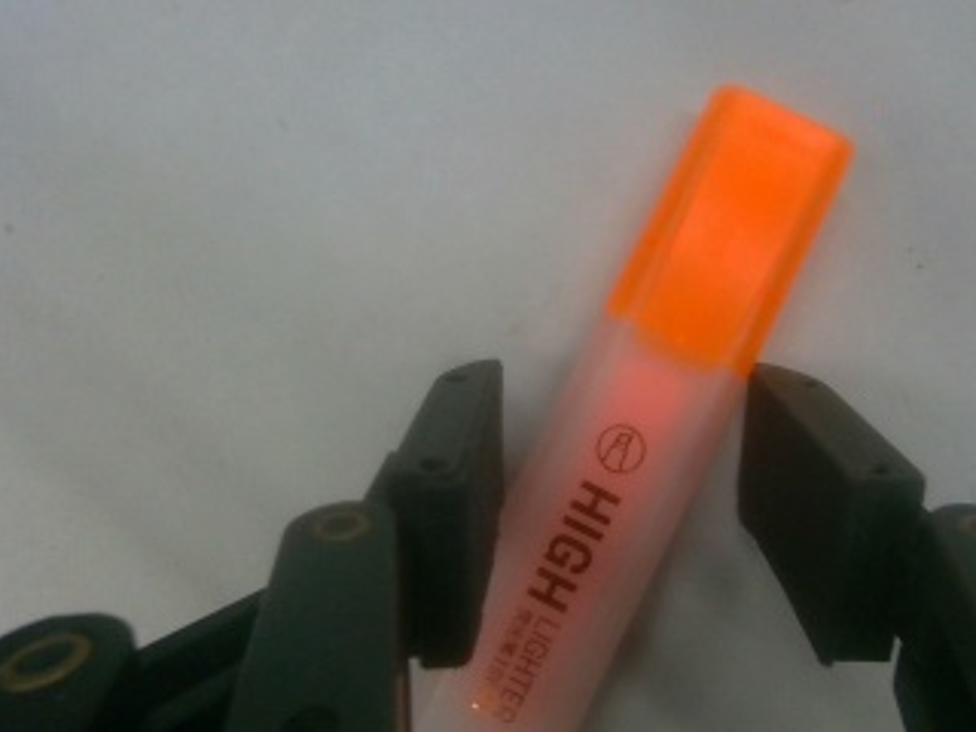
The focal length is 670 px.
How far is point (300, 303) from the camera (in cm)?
11.5
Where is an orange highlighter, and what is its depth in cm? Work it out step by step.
Position in the image: (620, 459)
Opposite edges: (561, 397), (706, 469)
Size in pixels = √((706 - 561)² + (469 - 397)²) = 162 px
Actual size ≈ 2.4 cm
Depth = focal length × actual size / size in pixels = 670 × 2.4 / 162 = 9.9 cm
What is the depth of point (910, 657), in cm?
6.7
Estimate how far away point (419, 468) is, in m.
0.068
